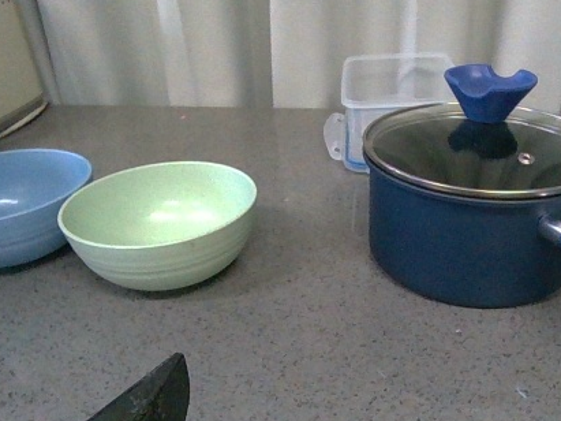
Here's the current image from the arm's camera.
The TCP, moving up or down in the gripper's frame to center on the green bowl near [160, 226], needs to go 13.7 cm down.
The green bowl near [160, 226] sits 38.2 cm from the gripper's fingertips.
